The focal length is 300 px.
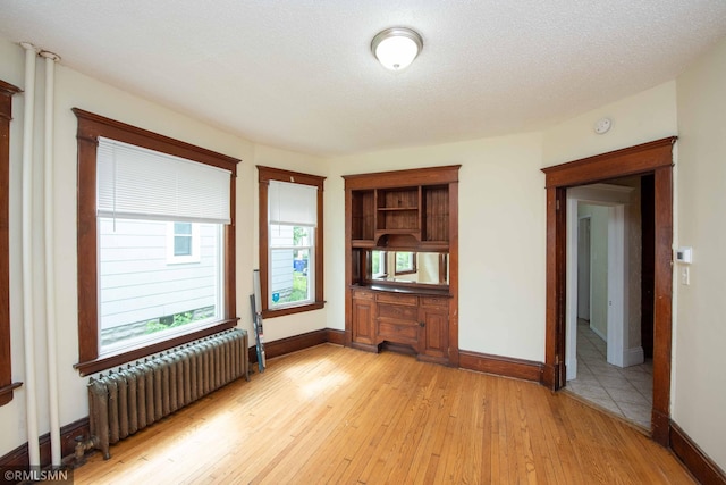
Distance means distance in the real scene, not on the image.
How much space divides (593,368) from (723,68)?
3235mm

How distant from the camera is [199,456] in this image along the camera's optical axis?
2.14 meters

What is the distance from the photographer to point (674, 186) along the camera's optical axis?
2184 mm

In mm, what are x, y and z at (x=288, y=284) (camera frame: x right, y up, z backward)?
(-1035, -585, -4133)

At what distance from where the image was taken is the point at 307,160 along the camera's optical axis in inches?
166

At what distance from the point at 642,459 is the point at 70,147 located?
15.4ft

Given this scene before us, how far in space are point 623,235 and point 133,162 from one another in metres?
5.27

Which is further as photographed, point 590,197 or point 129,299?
point 590,197

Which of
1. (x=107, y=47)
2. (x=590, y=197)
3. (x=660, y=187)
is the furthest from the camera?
(x=590, y=197)

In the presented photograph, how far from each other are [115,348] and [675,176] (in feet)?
15.0

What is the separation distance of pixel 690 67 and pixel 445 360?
11.0 ft

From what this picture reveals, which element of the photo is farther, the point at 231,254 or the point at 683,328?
the point at 231,254

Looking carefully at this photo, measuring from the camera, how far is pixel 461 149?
143 inches

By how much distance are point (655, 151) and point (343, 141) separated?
2877 millimetres

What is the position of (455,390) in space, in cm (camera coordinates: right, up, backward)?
(97, -154, -311)

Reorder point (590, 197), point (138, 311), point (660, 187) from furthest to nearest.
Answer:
point (590, 197) → point (138, 311) → point (660, 187)

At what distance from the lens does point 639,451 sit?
2.18 metres

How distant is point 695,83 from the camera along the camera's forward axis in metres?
2.00

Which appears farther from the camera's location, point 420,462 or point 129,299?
point 129,299

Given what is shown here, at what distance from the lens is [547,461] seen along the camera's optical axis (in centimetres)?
210

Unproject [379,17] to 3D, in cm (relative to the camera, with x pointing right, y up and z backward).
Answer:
(9, 120, -159)

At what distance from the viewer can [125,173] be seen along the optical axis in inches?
96.3

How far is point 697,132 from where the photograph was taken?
200 cm
